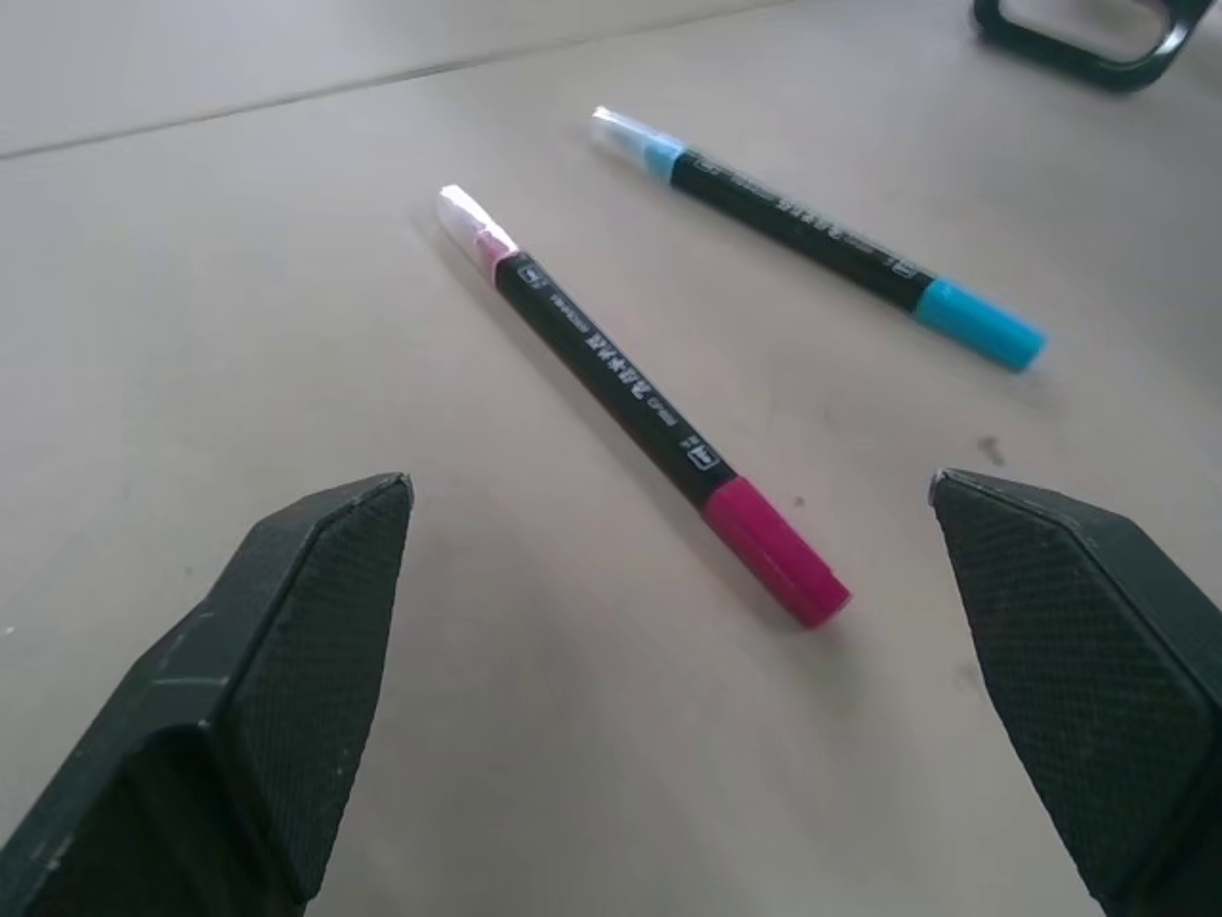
The breadth of the pink-ended pen at <640, 405> is about 10 mm.
Of the black pen holder and the blue-ended pen at <821, 237>, the camera is closer to the blue-ended pen.
Straight-line distance, the blue-ended pen at <821, 237> to the black pen holder: 203 mm.
